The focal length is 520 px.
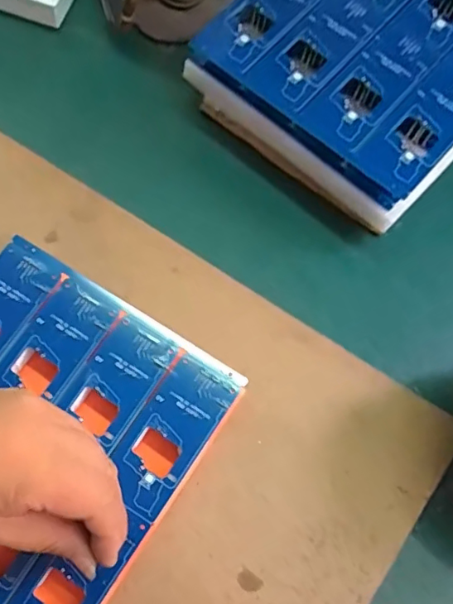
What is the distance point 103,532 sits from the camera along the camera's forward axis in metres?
0.192

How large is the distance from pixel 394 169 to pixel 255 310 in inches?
4.23

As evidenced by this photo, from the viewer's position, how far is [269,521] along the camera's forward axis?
282mm

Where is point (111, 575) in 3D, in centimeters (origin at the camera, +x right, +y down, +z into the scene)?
(-5.8, 13.9, 23.8)

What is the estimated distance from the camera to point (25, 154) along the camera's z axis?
0.356 m

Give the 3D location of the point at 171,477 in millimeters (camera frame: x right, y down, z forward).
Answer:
(-29, 94, 265)

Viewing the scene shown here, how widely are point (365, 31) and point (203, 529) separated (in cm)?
31.6

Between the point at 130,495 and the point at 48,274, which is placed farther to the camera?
the point at 48,274

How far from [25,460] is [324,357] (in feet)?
0.650

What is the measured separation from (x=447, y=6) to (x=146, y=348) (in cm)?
28.3

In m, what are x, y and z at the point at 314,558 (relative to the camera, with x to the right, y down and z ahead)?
(0.049, 0.143, 0.277)

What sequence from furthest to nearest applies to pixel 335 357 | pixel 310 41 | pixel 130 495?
1. pixel 310 41
2. pixel 335 357
3. pixel 130 495

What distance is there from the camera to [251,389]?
0.312 m

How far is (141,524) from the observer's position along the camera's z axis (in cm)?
25.1

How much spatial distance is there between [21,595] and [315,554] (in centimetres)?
16.1

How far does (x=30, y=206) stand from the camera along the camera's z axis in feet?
1.117

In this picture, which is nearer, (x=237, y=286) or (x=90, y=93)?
(x=237, y=286)

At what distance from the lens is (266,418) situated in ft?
1.005

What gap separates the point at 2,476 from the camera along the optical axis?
0.575ft

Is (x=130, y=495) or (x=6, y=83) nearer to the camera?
(x=130, y=495)

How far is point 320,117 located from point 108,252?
14.6 centimetres

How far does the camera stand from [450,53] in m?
0.384

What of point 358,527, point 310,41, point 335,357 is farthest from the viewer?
point 310,41
